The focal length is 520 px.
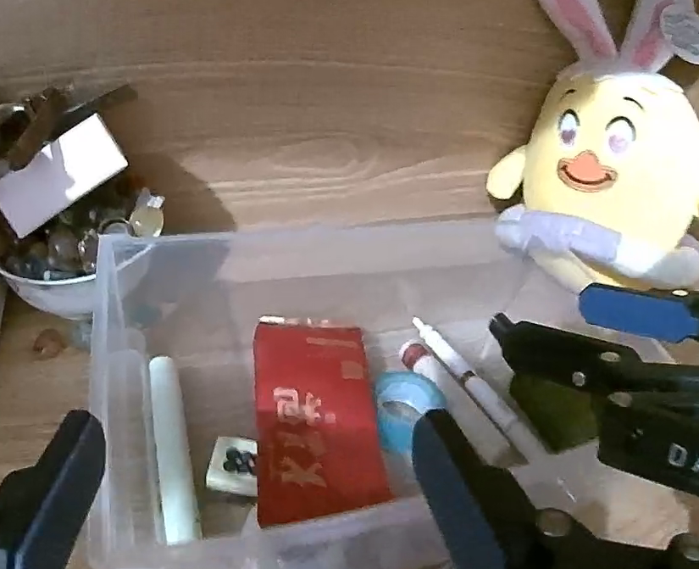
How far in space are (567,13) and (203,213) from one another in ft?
1.044

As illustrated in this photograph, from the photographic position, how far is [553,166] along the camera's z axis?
0.361 m

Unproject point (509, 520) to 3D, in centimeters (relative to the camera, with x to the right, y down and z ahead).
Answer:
(2.7, 3.8, 7.6)

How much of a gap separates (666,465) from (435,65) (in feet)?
1.065

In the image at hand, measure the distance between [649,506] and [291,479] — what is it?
0.208m

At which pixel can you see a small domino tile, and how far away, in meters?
(233, 463), 0.203 meters

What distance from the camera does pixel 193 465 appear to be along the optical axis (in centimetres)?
22.2

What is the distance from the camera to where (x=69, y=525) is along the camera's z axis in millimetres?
79

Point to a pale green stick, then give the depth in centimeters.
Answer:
(174, 449), 20.8 centimeters

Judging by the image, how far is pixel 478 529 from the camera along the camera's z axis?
0.078m

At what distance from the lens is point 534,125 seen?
1.406 feet

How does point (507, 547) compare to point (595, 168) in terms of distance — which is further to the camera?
point (595, 168)

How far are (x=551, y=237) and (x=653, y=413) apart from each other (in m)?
0.237

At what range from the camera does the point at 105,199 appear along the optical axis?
0.277m

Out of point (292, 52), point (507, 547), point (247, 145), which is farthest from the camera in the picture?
point (247, 145)

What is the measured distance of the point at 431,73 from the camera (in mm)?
365

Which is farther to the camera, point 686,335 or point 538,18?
point 538,18

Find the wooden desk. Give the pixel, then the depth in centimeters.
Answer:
[346, 143], 37.3 centimeters

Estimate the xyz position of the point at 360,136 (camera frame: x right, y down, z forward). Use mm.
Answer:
(10, -108, 374)

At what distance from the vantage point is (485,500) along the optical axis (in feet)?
0.266
